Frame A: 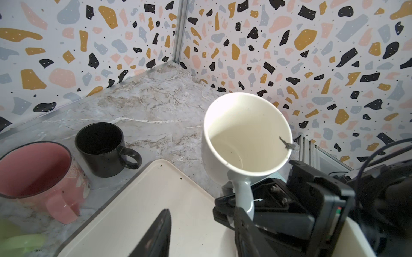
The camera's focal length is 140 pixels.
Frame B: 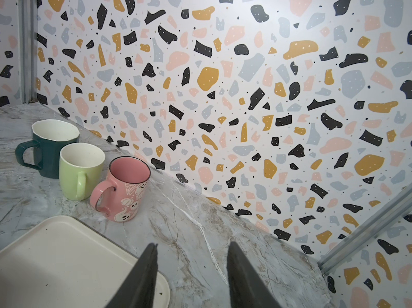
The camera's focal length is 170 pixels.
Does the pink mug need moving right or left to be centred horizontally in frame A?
right
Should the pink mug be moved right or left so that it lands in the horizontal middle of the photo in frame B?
right
